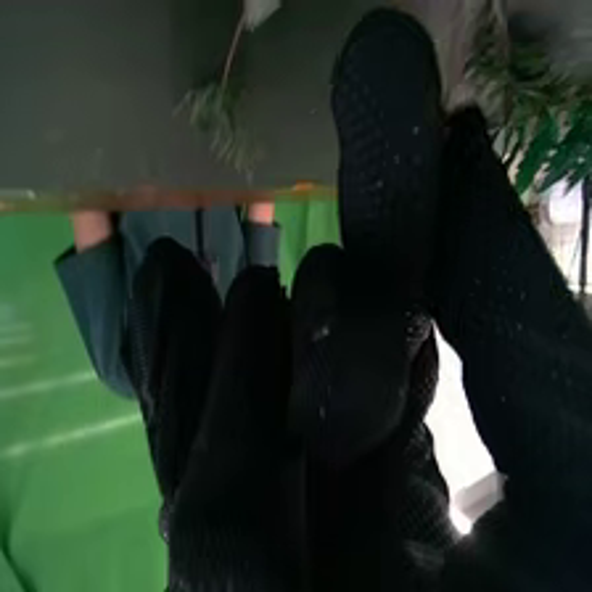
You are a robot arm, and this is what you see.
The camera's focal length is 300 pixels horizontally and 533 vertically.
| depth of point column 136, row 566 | 128.5 cm. |
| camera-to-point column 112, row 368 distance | 78.3 cm. |
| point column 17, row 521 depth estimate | 110.3 cm. |
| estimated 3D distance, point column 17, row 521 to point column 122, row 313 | 82.1 cm. |
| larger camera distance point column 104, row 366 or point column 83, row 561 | Point column 83, row 561. |
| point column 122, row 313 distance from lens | 75.9 cm. |
